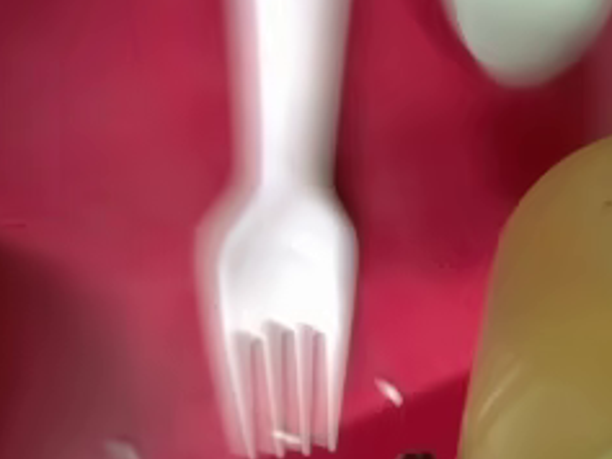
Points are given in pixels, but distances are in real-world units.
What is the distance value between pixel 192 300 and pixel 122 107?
3.8cm

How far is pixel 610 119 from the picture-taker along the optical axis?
149mm

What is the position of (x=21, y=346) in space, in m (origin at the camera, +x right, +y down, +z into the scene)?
(-0.048, 0.020, 0.157)

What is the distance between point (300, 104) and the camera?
136 millimetres

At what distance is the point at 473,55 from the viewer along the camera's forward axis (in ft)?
0.450

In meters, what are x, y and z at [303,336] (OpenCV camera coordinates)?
(0.000, 0.020, 0.160)

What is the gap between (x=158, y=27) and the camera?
0.132 metres

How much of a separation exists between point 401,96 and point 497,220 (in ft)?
0.107

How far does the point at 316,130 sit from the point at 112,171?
1.31 inches

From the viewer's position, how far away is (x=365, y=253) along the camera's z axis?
0.158m

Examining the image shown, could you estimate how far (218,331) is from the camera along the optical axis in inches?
6.28

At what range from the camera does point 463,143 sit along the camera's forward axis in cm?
14.8

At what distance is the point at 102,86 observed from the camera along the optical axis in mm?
136

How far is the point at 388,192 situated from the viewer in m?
0.151

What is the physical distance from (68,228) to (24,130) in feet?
0.061

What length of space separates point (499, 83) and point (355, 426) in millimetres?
78

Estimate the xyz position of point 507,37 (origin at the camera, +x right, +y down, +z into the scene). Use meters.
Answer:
(0.033, -0.032, 0.134)
